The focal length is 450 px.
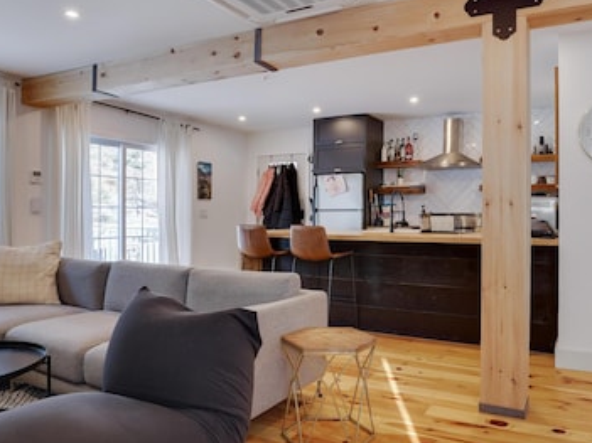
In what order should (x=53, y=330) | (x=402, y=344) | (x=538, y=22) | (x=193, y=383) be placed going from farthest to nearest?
1. (x=402, y=344)
2. (x=53, y=330)
3. (x=538, y=22)
4. (x=193, y=383)

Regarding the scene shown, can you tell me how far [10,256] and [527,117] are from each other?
3.80 meters

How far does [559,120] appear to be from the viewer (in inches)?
128

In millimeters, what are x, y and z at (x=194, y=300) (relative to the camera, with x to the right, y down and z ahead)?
(-639, 514, 3057)

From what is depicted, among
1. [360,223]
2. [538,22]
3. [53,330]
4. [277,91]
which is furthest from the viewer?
[360,223]

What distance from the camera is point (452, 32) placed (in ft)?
8.83

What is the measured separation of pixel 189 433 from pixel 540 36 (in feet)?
11.6

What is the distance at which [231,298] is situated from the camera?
2893 mm

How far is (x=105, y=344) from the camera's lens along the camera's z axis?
2.68 meters

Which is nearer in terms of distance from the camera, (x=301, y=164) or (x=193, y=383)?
(x=193, y=383)

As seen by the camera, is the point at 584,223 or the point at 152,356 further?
the point at 584,223

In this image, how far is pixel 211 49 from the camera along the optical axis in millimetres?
3681

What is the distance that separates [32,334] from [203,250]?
14.0 ft

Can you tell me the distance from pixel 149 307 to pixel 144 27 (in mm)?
2516

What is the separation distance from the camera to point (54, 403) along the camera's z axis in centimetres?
156

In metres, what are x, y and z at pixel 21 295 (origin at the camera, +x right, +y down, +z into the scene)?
(-2.01, 0.55, 3.62)

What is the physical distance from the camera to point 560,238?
323 cm

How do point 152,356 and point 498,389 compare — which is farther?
point 498,389

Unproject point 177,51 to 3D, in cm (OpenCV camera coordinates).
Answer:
(-96, -143, 391)

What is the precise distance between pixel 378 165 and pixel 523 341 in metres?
4.21

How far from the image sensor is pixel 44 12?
333 cm

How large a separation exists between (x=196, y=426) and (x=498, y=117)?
214 centimetres

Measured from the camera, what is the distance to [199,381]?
5.45ft
